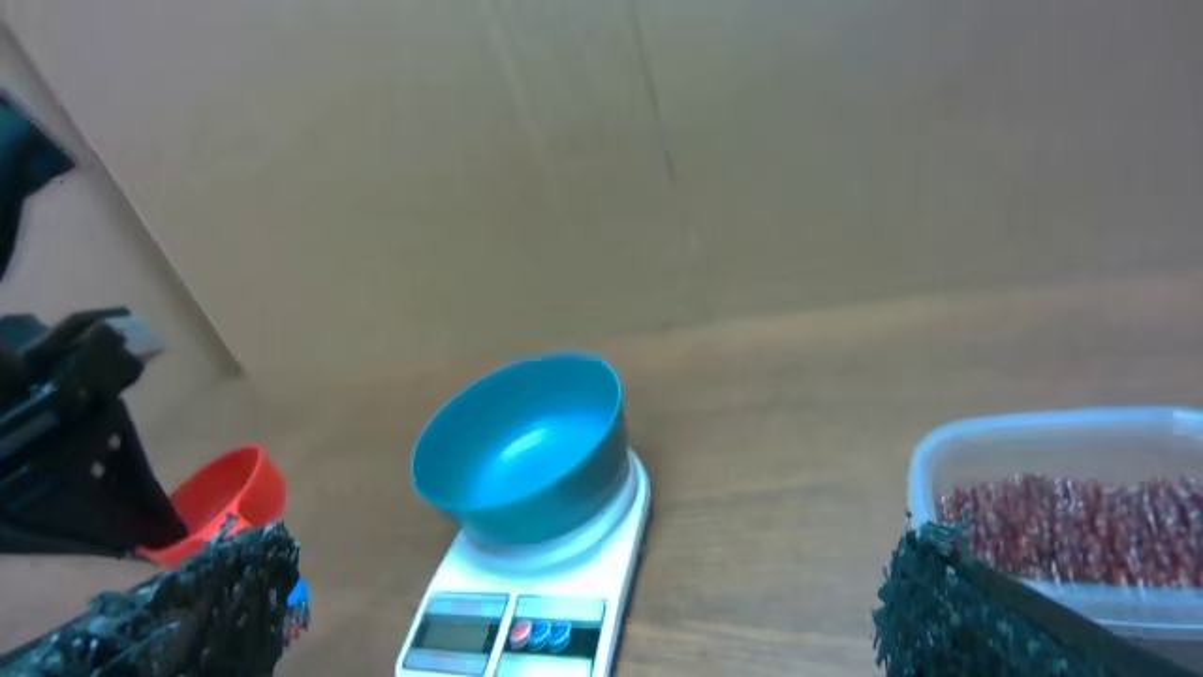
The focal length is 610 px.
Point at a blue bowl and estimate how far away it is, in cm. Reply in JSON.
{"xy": [519, 452], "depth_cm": 51.9}
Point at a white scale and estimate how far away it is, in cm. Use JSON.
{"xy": [523, 602], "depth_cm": 41.4}
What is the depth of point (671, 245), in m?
0.66
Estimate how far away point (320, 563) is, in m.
0.55
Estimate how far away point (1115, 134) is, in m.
0.48
